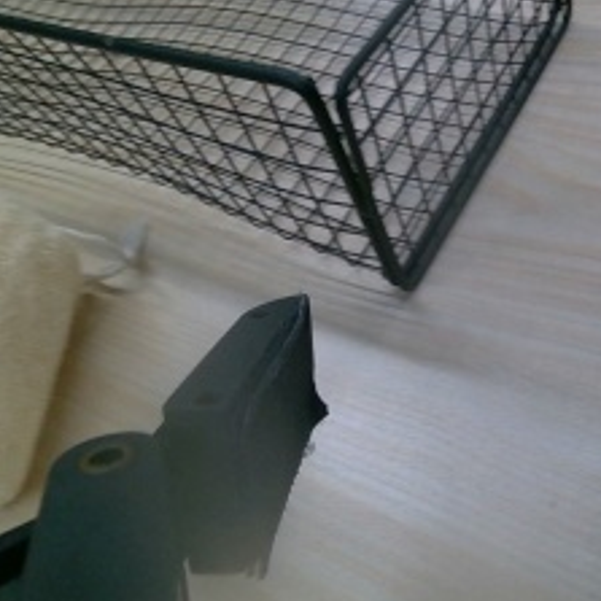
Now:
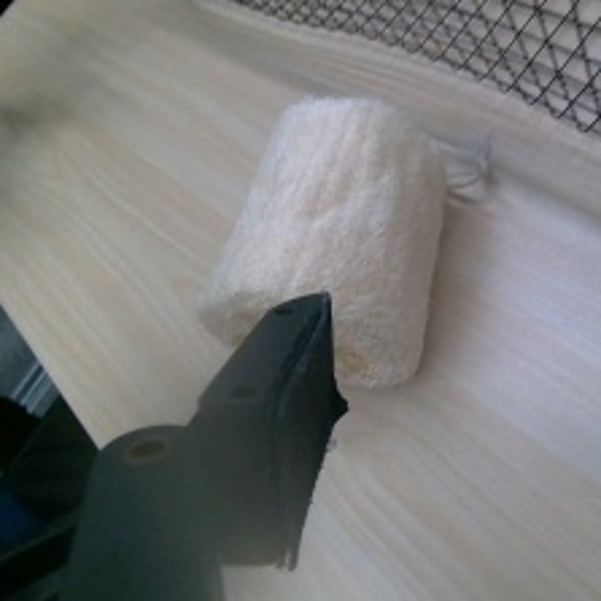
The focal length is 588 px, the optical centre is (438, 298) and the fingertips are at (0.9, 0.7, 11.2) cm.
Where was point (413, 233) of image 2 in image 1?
[9, 318]
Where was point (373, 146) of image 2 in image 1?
out of view
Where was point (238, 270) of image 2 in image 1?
out of view
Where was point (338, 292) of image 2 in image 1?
out of view
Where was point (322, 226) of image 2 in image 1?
out of view
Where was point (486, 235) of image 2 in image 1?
[136, 325]
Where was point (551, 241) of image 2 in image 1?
[201, 323]
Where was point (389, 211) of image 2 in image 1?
out of view
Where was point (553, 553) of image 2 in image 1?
out of view
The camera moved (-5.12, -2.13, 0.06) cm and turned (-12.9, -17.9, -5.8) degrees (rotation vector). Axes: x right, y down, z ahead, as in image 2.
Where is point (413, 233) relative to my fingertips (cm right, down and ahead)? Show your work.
Same point in image 1: (9, 318)
Lens distortion: small
Without the rotation = (9, 318) rotated by (12.9, 17.9, 5.8) degrees = (245, 161)
Parallax in x = 245 − 413 = -168 px
Pixels from centre = 245 − 438 = -193 px
Depth = (focal length × move right − pixels from centre × move ahead) ÷ parallax = (588 × (-5.12) − (-193) × 0.06) ÷ (-168) = (-3010.56 − (-11.58)) ÷ (-168) = -2998.98 ÷ (-168) = 17.9 cm
Right of the camera = (x − centre x) × depth ÷ focal length = (413 − 438) × 17.9 ÷ 588 = -0.8 cm
Down from the camera = (y − centre y) × depth ÷ focal length = (233 − 298) × 17.9 ÷ 588 = -2.0 cm
Offset = (right, down, depth) − fingertips = (-0.8, -2.0, 17.9) − (0.9, 0.7, 11.2) = (-1.7, -2.7, 6.7) cm
Is that point where the fingertips would close? no
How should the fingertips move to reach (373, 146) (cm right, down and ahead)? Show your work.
Same point in image 1: out of view, so can't triangulate
Depth ≈ 17.3 cm
Right of the camera = (x − centre x) × depth ÷ focal length = (373 − 438) × 17.3 ÷ 588 = -1.9 cm
Down from the camera = (y − centre y) × depth ÷ focal length = (146 − 298) × 17.3 ÷ 588 = -4.5 cm
Offset = (right, down, depth) − fingertips = (-1.9, -4.5, 17.3) − (0.9, 0.7, 11.2) = (-2.8, -5.2, 6.1) cm
Is that point where the fingertips would close? no
